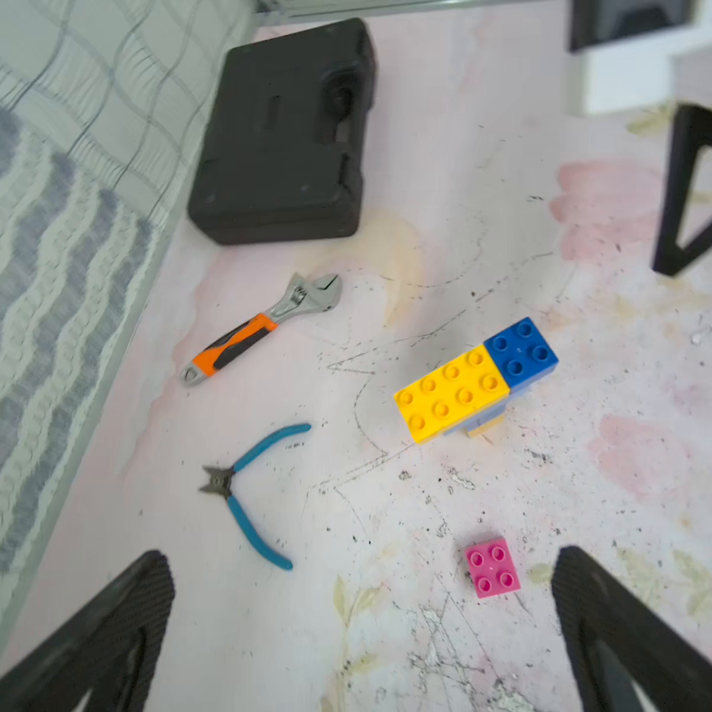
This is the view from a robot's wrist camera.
Question: Which is farther from the spot the photo was taken from, the orange-handled wrench at 308,298 or the pink square brick at 490,559?
Answer: Probably the orange-handled wrench.

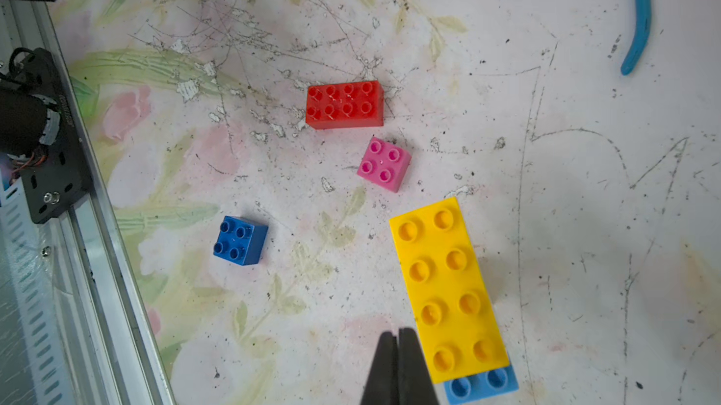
Question: Which is farther from the spot the photo was taken from, the dark blue square brick at 242,236 or the oblong yellow studded plastic brick at 457,328?
Answer: Probably the dark blue square brick.

